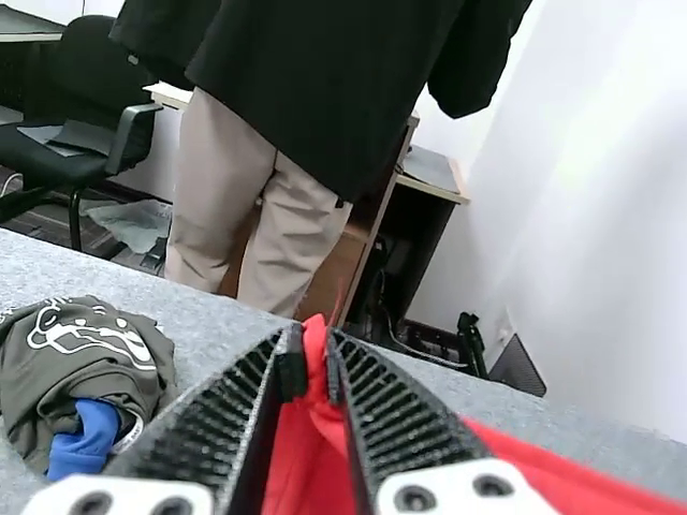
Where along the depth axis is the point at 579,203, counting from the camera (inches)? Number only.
42.3

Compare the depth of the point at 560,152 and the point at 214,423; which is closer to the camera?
point at 214,423

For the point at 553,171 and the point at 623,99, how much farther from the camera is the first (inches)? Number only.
6.5

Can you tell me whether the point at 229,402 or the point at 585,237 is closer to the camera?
point at 229,402

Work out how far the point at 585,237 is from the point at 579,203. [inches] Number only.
3.3

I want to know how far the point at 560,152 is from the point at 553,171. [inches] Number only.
1.7

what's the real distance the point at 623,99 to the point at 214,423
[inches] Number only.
45.5

